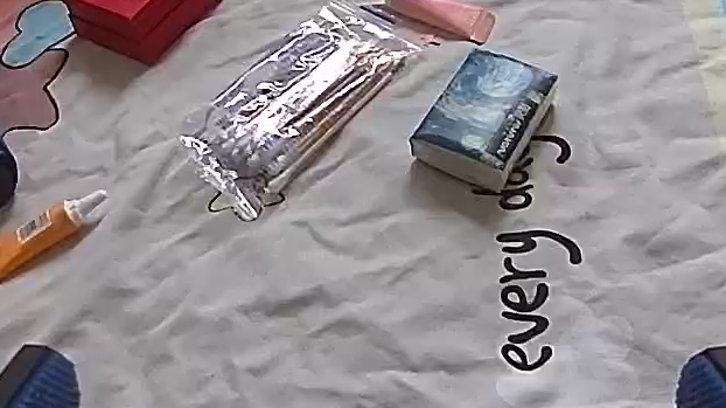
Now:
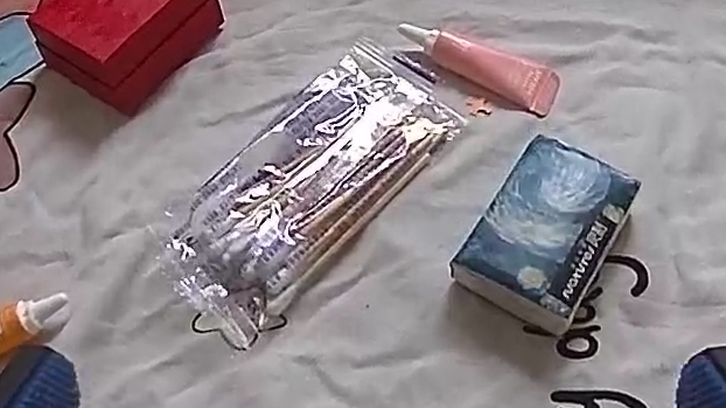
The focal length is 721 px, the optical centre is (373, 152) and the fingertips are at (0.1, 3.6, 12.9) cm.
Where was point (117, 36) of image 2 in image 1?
out of view
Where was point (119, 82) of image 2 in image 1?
[143, 36]
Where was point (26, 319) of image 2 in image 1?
[72, 212]
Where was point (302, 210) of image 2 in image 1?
[293, 113]
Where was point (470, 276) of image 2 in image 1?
[426, 149]
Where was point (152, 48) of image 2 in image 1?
[168, 10]
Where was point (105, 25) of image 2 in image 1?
out of view
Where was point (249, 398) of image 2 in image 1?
[256, 254]
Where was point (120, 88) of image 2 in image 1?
[144, 42]
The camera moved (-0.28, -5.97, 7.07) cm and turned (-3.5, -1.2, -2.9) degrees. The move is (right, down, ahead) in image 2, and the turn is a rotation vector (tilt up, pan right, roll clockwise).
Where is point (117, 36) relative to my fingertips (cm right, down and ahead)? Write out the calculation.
Same point in image 1: out of view, so can't triangulate
Depth: about 28.8 cm
Right of the camera: about -10.8 cm
Down from the camera: about -4.9 cm
Offset = (right, down, depth) - fingertips = (-10.8, -4.9, 28.8) - (0.1, 3.6, 12.9) = (-10.9, -8.5, 15.9) cm
Is that point where the fingertips would close? no
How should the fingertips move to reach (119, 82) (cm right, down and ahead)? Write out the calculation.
Same point in image 1: (143, 36)
Lens distortion: small
Without the rotation = (143, 36) rotated by (3.5, 1.2, 2.9) degrees = (164, -20)
Parallax in y = -20 - 82 = -102 px
Pixels from centre = -20 - 152 = -172 px
Depth = (focal length * move down - pixels from centre * move ahead) / parallax = (721 * (-5.97) - (-172) * 7.07) / (-102) = (-4304.37 - (-1216.04)) / (-102) = -3088.33 / (-102) = 30.3 cm
Right of the camera: about -11.2 cm
Down from the camera: about -3.1 cm
Offset = (right, down, depth) - fingertips = (-11.2, -3.1, 30.3) - (0.1, 3.6, 12.9) = (-11.3, -6.7, 17.4) cm
Is that point where the fingertips would close? no
